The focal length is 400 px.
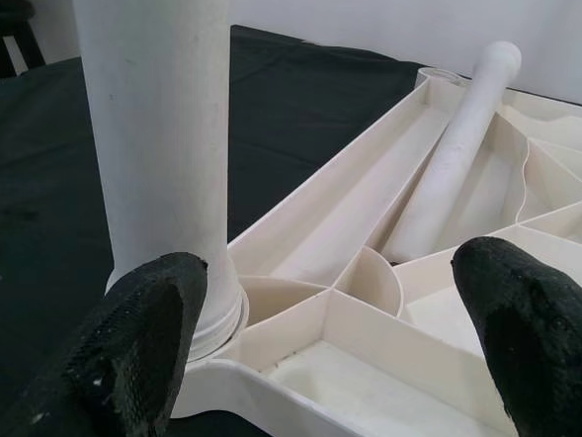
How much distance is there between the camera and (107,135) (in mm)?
107

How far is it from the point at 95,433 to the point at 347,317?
5.00 inches

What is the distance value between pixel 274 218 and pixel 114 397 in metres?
0.149

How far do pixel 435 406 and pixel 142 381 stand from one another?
13.7 cm

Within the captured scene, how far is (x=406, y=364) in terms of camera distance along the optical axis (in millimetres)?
170

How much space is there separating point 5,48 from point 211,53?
3.392 feet

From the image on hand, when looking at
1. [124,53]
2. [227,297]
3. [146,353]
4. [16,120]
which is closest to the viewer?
[146,353]

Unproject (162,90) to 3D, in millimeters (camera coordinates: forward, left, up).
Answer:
(102, 32, 32)

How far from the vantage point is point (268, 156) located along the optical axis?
1.171ft

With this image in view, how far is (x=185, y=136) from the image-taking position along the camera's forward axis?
0.109 meters

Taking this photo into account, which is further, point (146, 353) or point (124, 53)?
point (124, 53)

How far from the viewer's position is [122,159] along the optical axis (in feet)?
0.356

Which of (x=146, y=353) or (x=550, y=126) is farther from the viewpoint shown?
(x=550, y=126)

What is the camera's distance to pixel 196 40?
0.330 feet

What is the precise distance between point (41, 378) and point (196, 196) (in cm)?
6.6

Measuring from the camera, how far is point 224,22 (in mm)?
107

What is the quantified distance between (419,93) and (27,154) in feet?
1.214

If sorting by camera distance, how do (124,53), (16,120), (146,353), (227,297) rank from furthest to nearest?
(16,120), (227,297), (124,53), (146,353)

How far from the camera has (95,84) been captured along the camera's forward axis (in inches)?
4.00

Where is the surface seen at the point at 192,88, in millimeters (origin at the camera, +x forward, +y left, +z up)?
(105, 26, 34)

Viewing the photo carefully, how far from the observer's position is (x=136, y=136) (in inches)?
4.16

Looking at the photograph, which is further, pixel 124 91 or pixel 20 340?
pixel 20 340

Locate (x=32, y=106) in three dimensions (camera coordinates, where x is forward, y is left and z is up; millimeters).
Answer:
(395, 251, 109)
